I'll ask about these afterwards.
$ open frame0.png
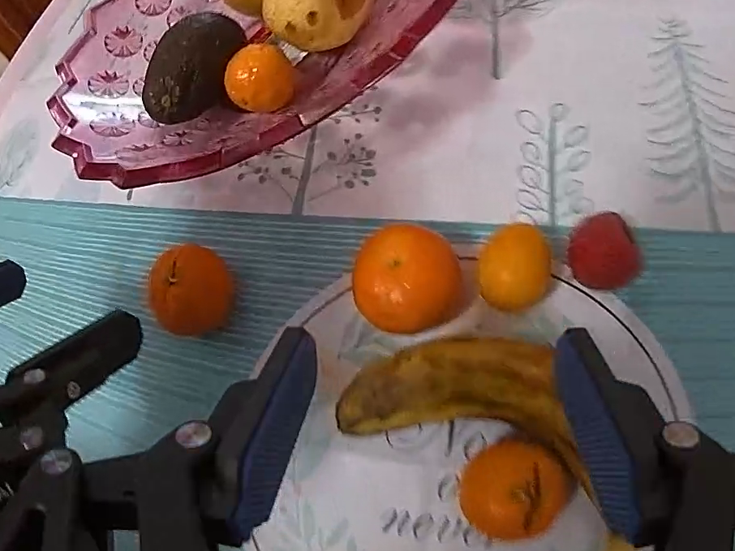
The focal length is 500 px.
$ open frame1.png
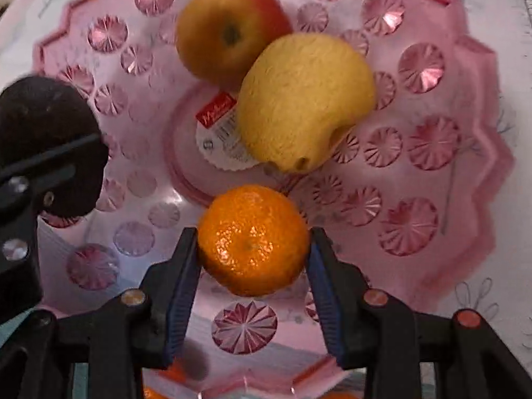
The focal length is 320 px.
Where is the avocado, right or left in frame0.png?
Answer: Left.
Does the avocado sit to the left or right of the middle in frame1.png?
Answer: Left.
